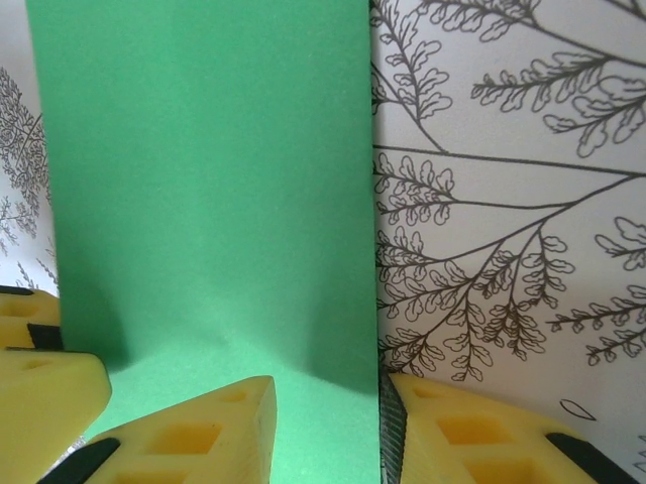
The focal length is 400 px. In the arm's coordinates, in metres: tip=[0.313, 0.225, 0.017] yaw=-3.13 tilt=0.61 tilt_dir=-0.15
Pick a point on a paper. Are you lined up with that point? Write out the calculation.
Paper: pixel (508, 103)
Where the gripper would land if lowered straight down: (336, 386)
Gap right in the picture ~ 0.030 m
Gap up in the picture ~ 0.064 m
Picture right, in the arm's axes = (cos(yaw), sin(yaw)) = (cos(-3.13), sin(-3.13)) = (-1.000, -0.012)
Picture up, in the arm's axes = (-sin(yaw), cos(yaw)) = (0.012, -1.000)
Move = gap right * picture right + gap up * picture up = 0.030 * (-1.000, -0.012) + 0.064 * (0.012, -1.000) = (-0.029, -0.064) m
New position = tip + move = (0.313, 0.225) + (-0.029, -0.064) = (0.284, 0.161) m
Distance to move = sqrt((-0.029)**2 + (-0.064)**2) = 0.070 m
Lined up (within 0.02 m)? 0.070 >= 0.02, so no
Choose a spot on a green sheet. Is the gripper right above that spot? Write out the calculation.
Green sheet: pixel (207, 123)
Where the gripper would land if lowered straight down: (336, 386)
Gap right in the picture ~ -0.034 m
Gap up in the picture ~ 0.060 m
Picture right, in the arm's axes = (cos(yaw), sin(yaw)) = (cos(-3.13), sin(-3.13)) = (-1.000, -0.012)
Picture up, in the arm's axes = (-sin(yaw), cos(yaw)) = (0.012, -1.000)
Move = gap right * picture right + gap up * picture up = -0.034 * (-1.000, -0.012) + 0.060 * (0.012, -1.000) = (0.035, -0.060) m
New position = tip + move = (0.313, 0.225) + (0.035, -0.060) = (0.348, 0.165) m
Distance to move = sqrt(0.035**2 + (-0.060)**2) = 0.069 m
Lined up (within 0.02 m)? 0.069 >= 0.02, so no
